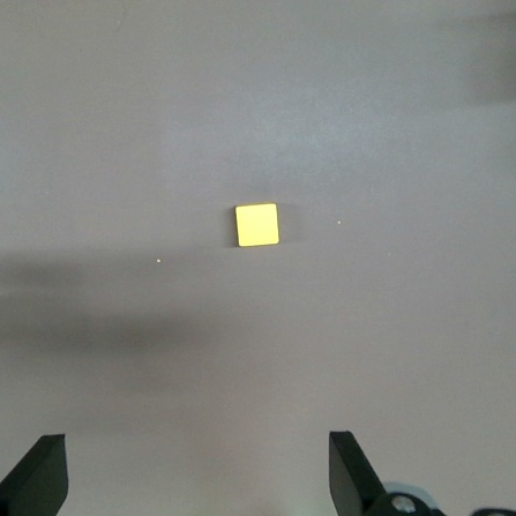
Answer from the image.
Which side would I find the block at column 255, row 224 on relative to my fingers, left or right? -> right
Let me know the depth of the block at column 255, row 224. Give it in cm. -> 55.4
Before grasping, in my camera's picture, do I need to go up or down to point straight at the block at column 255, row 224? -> up
